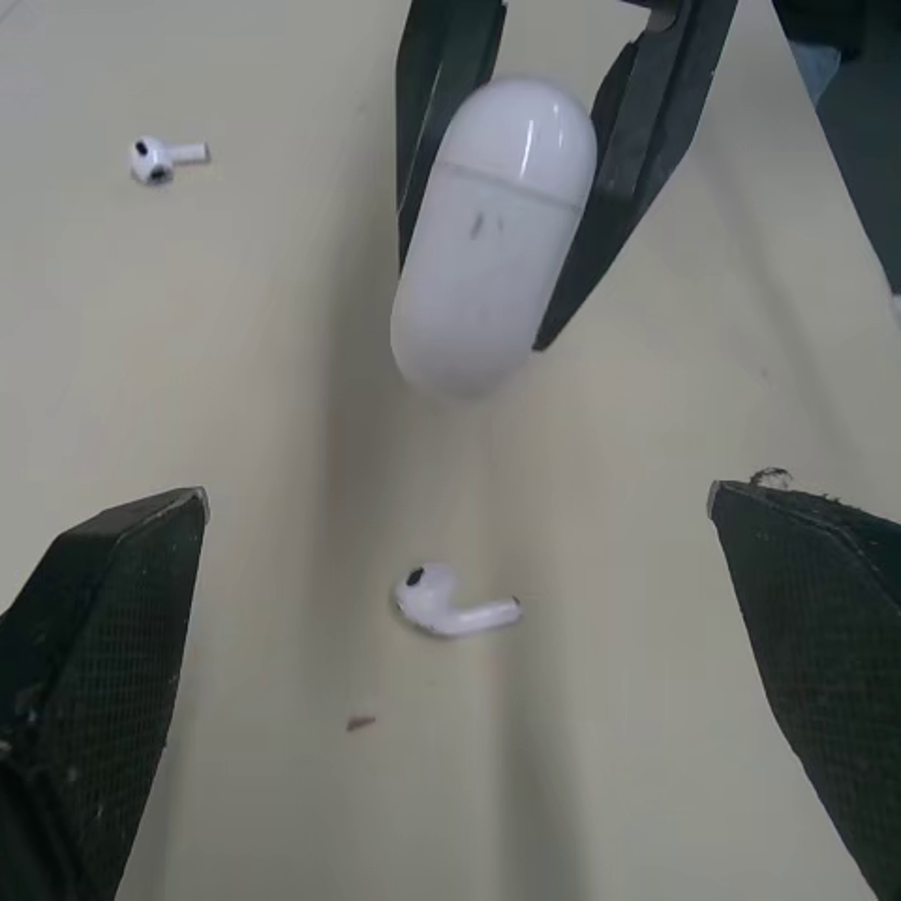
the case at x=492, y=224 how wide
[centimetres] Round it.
About 2 cm across.

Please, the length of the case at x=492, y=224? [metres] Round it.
Around 0.04 m long.

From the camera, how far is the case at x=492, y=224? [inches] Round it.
That's 3 in.

